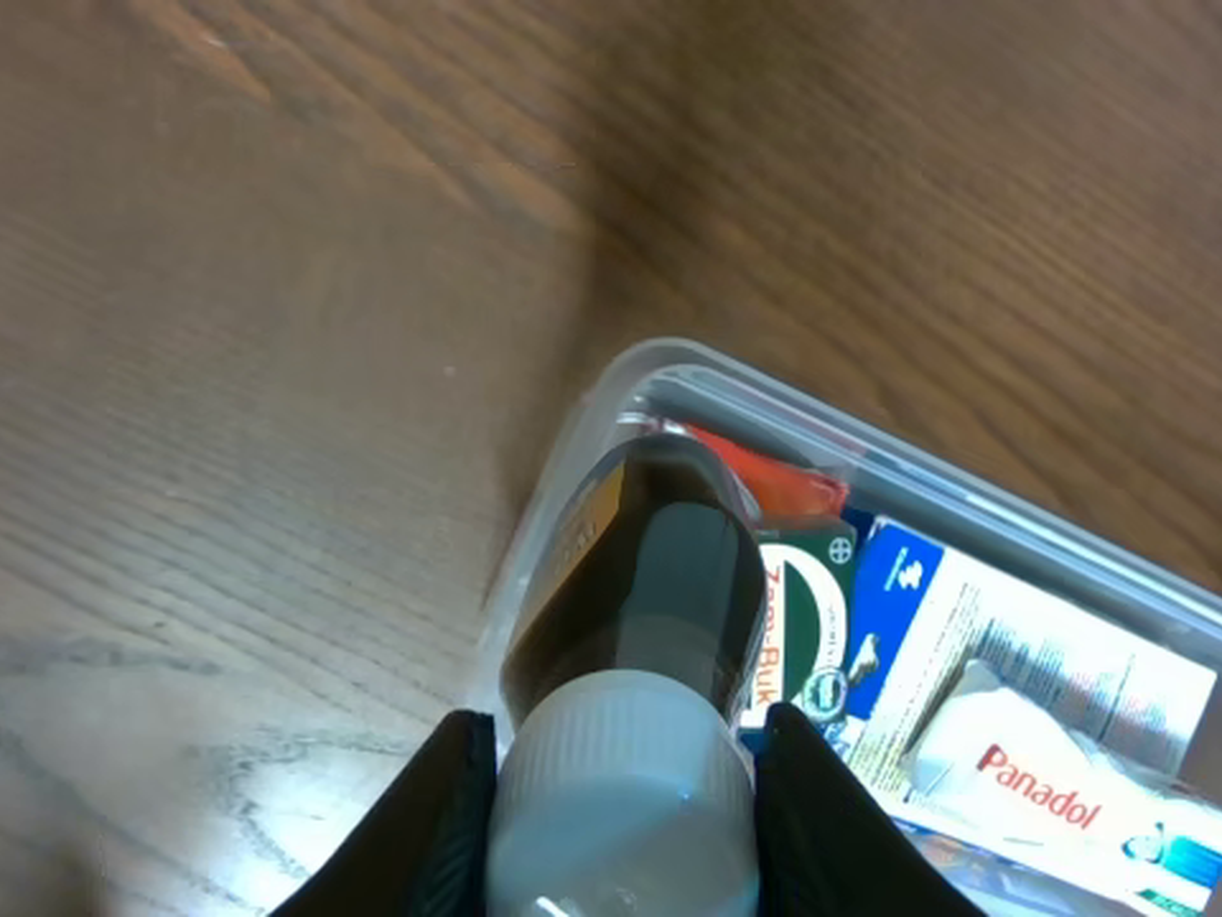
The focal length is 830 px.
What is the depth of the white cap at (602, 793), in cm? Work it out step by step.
Actual span ≈ 2.4 cm
Edges: (497, 793), (752, 793)
Apparent span = 752 - 497 = 255 px
Distance = focal length × actual span / apparent span = 830 × 2.4 / 255 = 7.8 cm
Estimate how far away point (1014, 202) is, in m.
0.324
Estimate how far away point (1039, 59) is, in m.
0.320
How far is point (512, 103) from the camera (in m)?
0.284
